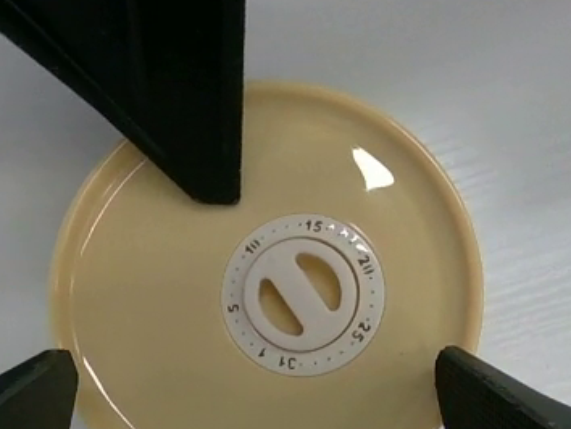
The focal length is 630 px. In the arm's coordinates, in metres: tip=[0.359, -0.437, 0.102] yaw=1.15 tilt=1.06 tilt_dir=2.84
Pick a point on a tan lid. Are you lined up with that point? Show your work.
Tan lid: pixel (255, 342)
Going straight down, the gripper lands at: (263, 370)
Error right in the picture ~ -0.001 m
Error up in the picture ~ 0.007 m
Picture right, in the arm's axes = (cos(yaw), sin(yaw)) = (cos(1.15), sin(1.15)) = (0.408, 0.913)
Picture up, in the arm's axes = (-sin(yaw), cos(yaw)) = (-0.913, 0.408)
Move = error right * picture right + error up * picture up = -0.001 * (0.408, 0.913) + 0.007 * (-0.913, 0.408) = (-0.007, 0.002) m
Goal = tip + move = (0.359, -0.437) + (-0.007, 0.002) = (0.352, -0.435) m
Distance to move = sqrt((-0.007)**2 + 0.002**2) = 0.007 m
Lined up (within 0.02 m)? 0.007 < 0.02, so yes
